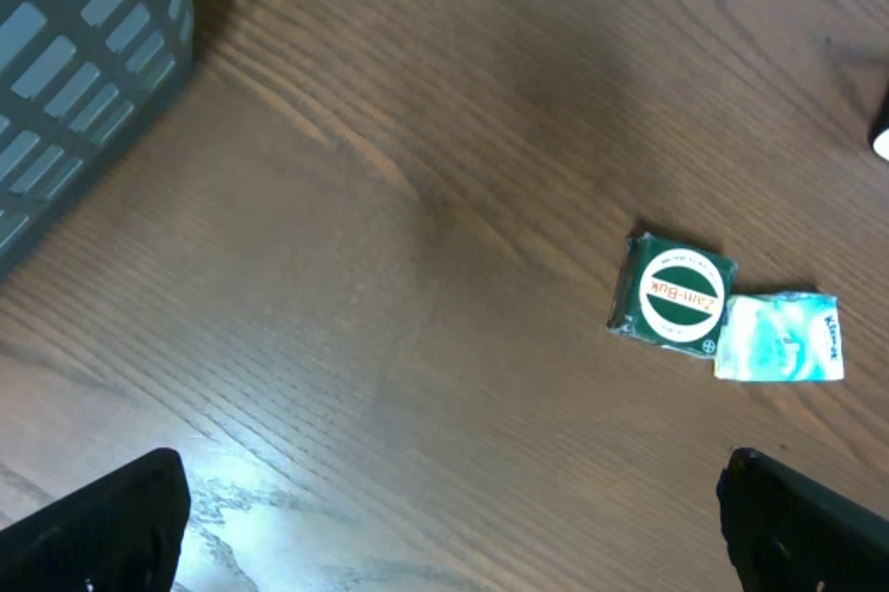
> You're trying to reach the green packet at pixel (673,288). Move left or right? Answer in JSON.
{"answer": "right"}
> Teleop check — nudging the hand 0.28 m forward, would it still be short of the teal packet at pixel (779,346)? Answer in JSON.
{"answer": false}
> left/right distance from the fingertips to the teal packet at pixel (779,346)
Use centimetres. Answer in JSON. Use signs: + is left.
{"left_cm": -20}
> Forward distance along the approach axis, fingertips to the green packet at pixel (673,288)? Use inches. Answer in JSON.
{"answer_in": 9}
